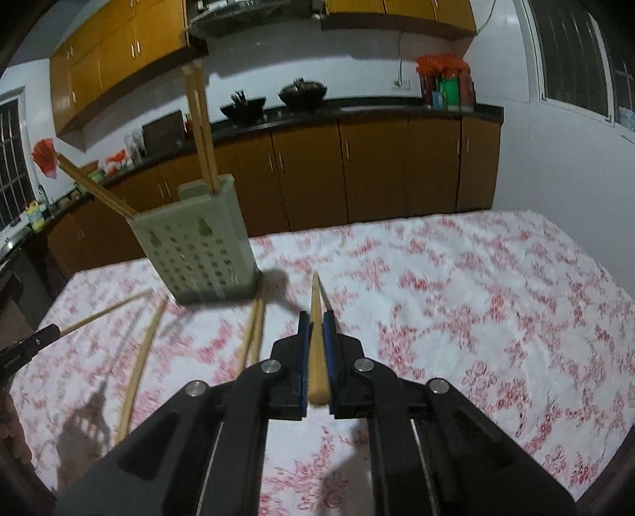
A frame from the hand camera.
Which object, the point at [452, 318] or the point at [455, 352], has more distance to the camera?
the point at [452, 318]

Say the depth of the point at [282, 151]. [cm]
128.0 centimetres

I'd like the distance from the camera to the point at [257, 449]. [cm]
4.4 centimetres

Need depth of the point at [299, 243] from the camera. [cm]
39.1 centimetres

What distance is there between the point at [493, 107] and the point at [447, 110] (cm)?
47.1 centimetres

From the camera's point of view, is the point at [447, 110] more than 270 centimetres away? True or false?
false

